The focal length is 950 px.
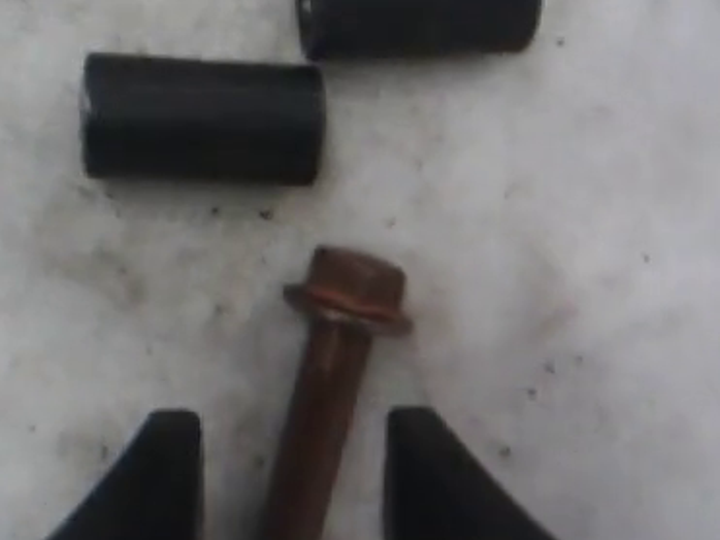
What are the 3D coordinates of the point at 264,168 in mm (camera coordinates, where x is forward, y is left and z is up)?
(134, 14, 14)

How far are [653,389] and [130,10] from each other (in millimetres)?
104

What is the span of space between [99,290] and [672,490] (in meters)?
0.10

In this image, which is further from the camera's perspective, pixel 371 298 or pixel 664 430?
pixel 664 430

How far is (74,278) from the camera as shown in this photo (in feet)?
0.47

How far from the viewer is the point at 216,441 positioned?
149 mm

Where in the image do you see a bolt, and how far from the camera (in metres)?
(348,298), 0.136 metres

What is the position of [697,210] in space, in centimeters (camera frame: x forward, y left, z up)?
(16.2, -5.6, 1.0)

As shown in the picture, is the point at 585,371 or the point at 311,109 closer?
the point at 311,109

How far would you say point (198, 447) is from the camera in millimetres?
108

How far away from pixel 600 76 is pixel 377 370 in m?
0.06

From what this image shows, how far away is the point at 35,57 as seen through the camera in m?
0.14

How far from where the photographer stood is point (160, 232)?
144mm

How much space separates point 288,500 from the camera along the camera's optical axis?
0.14 meters

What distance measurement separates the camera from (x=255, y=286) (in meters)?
0.15

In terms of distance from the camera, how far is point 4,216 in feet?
0.46

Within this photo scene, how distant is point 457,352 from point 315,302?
0.100 ft
